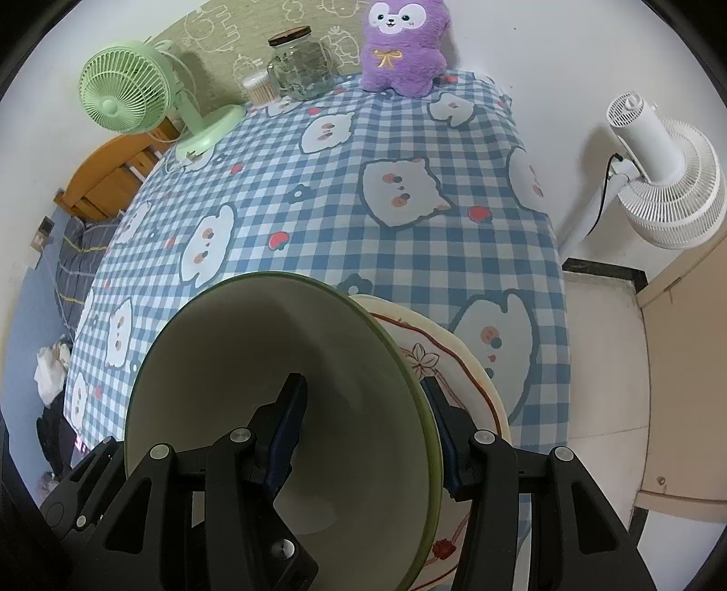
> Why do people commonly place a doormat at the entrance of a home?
A doormat allows people to wipe dirt and moisture from their shoes before entering.
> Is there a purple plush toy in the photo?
Yes, a purple plush toy is visible at the far end of the table.
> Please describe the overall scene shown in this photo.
The photo looks down on a table covered with a patterned cloth, with a round greyish object near the black gripper and a decorated plate partly beneath it. A plush toy, a glass jar and a green fan stand toward the far side. A white fan and a pale tiled floor are visible on the right.
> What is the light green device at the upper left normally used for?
Circulating air to cool people
> Tell me how far it is between the cream plate located at x=459, y=359 and the blue checked cloth located at x=318, y=191. In inches, please.
8.9
> From where the camera is, is the surface at x=452, y=459 the more distant one compared to the surface at x=524, y=106? Reply YES or NO.
NO
> Give me the range from the camera to the blue checked cloth located at x=318, y=191. In inches, please.
10.8
> Where along the depth axis is the cream plate located at x=459, y=359, counting from the camera? In inches, please.
5.3
